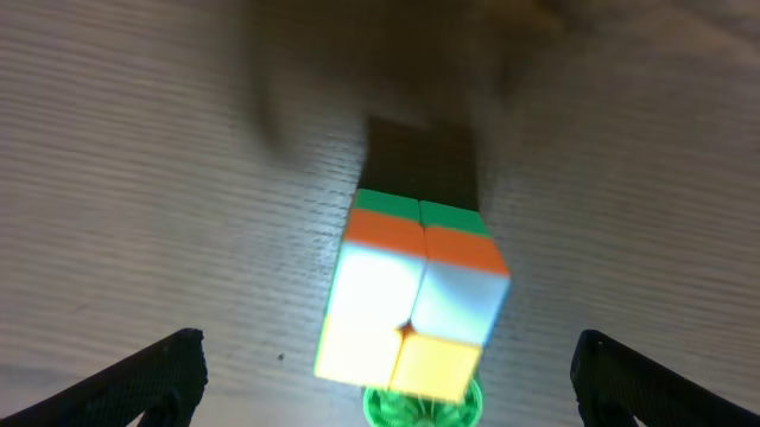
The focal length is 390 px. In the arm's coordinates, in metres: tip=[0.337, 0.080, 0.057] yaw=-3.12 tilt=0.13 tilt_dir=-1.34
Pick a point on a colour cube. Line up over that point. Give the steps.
Colour cube: pixel (420, 279)
Spot straight below the gripper: (381, 310)
Offset right in the image ≈ 0.010 m
Offset up in the image ≈ 0.011 m
Image right, in the arm's axes = (cos(yaw), sin(yaw)) = (cos(-3.12), sin(-3.12)) = (-1.000, -0.022)
Image up, in the arm's axes = (-sin(yaw), cos(yaw)) = (0.022, -1.000)
Move = offset right × image right + offset up × image up = 0.010 × (-1.000, -0.022) + 0.011 × (0.022, -1.000) = (-0.010, -0.011) m
Target = tip + move = (0.337, 0.080) + (-0.010, -0.011) = (0.327, 0.069) m
Length of the move = √((-0.010)² + (-0.011)²) = 0.015 m
Already lined up (within 0.02 m)? 0.015 < 0.02, so yes
